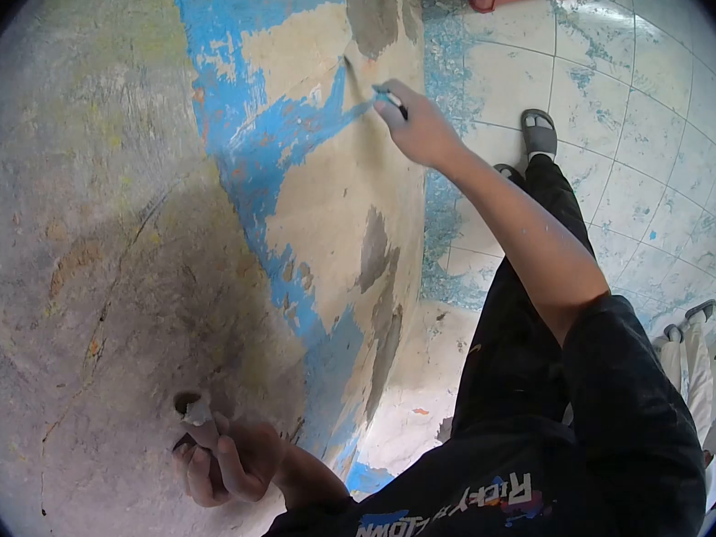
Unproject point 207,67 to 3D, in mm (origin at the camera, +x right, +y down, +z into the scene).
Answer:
(-111, -150, 146)

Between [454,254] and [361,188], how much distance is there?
94.5cm

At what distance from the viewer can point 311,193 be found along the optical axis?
324mm

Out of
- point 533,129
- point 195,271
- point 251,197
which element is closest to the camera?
point 195,271

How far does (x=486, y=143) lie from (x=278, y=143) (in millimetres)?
876

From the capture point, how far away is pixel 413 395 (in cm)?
122.0

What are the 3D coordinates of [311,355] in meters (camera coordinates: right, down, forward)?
(-0.071, 0.132, 0.412)

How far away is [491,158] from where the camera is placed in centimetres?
88.6

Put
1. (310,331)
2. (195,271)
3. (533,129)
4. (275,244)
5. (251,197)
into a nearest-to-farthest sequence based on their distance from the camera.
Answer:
(195,271), (251,197), (275,244), (310,331), (533,129)

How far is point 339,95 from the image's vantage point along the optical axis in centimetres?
32.4

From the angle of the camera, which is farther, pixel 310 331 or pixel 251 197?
pixel 310 331

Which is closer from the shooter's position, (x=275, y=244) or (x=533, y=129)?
(x=275, y=244)

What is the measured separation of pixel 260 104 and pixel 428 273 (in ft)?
4.339

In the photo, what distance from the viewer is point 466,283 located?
55.32 inches

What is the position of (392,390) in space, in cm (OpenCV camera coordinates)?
(16.3, 57.8, 124.0)

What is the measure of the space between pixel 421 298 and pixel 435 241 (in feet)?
1.440

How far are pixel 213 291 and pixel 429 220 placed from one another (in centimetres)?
111.5

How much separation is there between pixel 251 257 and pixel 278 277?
0.174ft

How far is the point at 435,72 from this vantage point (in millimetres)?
747

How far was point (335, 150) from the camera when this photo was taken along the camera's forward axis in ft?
1.157

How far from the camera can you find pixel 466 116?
822 mm

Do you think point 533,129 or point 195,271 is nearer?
point 195,271

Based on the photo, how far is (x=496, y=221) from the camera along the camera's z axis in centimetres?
27.1
